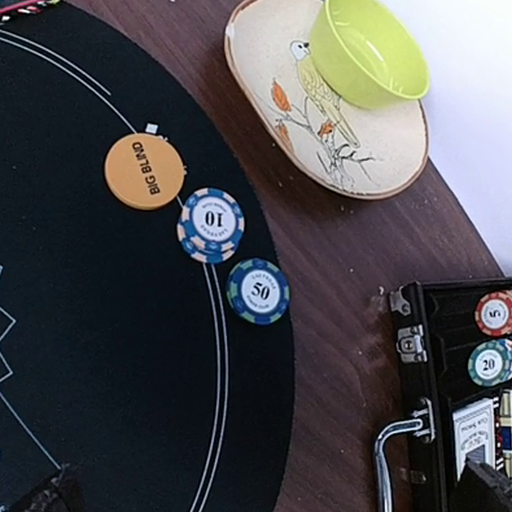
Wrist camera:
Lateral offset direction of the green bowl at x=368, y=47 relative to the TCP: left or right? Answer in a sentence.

The side of the gripper that the green bowl at x=368, y=47 is on is the right.

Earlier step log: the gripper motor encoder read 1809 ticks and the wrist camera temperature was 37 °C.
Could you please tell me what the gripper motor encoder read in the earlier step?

The gripper motor encoder read 1809 ticks.

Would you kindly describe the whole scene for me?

A dark wooden table is seen from above, with a black mat marked by white lines covering much of its left side. A round marker and some poker chips rest on the mat, while a decorated plate holding a bowl sits near the top. At the lower right, an open black case holds more chips and some cards.

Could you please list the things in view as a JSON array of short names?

["black table mat with white lines", "big blind button", "poker chips", "plate with a bird design", "green bowl", "black case with a metal handle", "deck of cards", "wooden table"]

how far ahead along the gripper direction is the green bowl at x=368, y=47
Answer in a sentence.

To be level with the green bowl at x=368, y=47, the gripper must still advance 34.0 cm.

